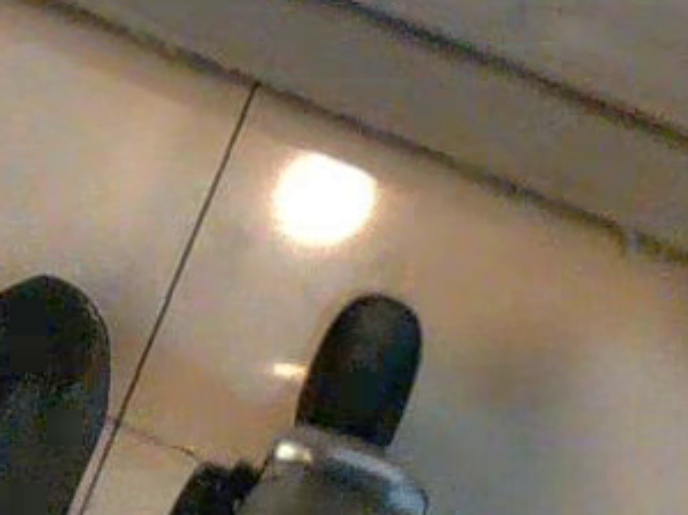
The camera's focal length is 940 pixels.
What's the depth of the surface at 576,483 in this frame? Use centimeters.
63.2 cm, roughly.
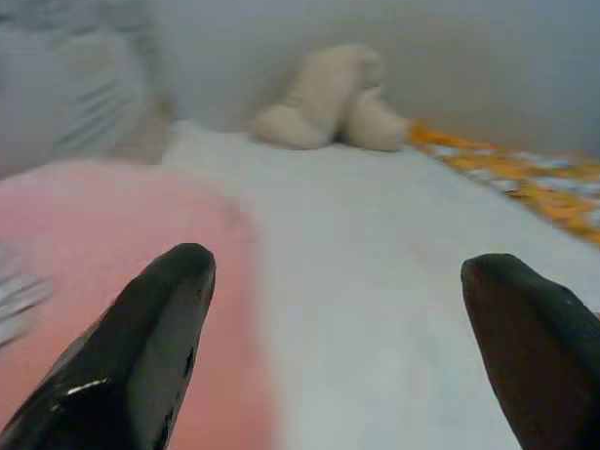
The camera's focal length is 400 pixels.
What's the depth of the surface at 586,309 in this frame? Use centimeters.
6.9 cm, roughly.
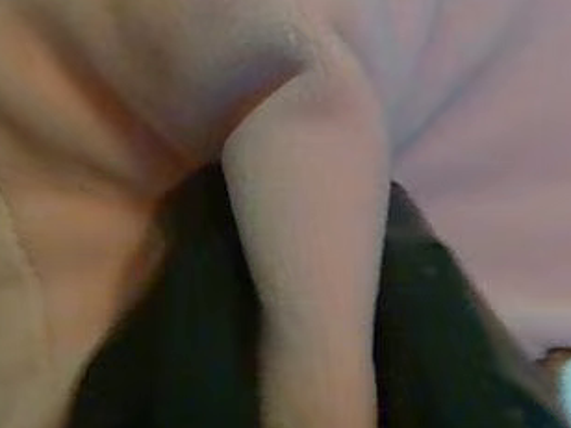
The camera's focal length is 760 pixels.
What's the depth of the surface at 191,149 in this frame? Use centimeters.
9.2 cm, roughly.
